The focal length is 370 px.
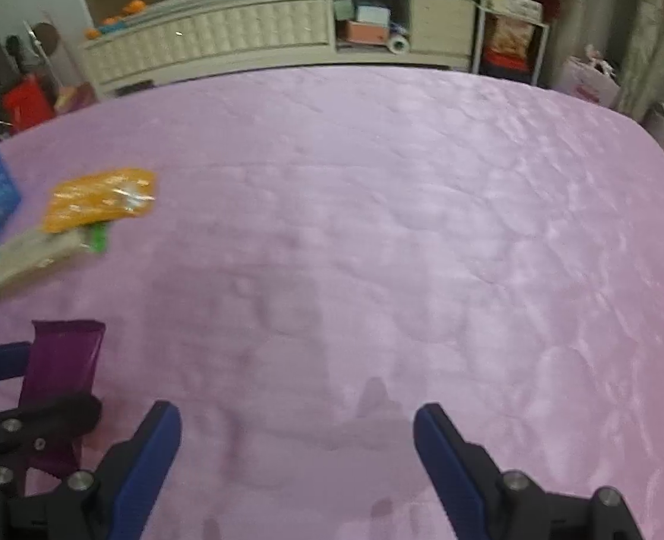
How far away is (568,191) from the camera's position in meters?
0.245

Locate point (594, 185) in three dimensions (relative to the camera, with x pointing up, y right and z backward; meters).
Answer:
(0.081, 0.232, -0.253)

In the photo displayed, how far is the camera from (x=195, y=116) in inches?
12.78

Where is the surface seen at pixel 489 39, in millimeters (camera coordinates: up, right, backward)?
(986, 680, -1207)

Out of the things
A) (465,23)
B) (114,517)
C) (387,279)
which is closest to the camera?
(114,517)

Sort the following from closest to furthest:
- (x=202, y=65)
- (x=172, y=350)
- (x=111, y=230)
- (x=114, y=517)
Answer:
(x=114, y=517) < (x=172, y=350) < (x=111, y=230) < (x=202, y=65)

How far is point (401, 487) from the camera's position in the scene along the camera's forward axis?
0.131m

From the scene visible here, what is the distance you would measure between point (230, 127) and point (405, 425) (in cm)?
28.1

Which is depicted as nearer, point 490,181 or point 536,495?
point 536,495

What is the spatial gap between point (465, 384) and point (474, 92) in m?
0.321

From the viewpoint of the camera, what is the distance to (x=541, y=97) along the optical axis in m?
0.352

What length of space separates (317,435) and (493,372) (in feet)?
0.296

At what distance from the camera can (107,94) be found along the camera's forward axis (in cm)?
139.5

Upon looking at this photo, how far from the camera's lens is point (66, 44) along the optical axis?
1.330 metres

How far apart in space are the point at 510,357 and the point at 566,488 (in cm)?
7.4

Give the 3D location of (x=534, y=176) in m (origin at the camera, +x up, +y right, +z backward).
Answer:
(0.078, 0.163, -0.254)

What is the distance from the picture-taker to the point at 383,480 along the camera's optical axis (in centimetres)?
13.3

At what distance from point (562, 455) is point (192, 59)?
5.658 feet

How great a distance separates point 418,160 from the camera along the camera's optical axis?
0.261m

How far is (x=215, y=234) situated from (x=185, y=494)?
153 millimetres

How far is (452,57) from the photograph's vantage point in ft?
4.398

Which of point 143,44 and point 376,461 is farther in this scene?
point 143,44
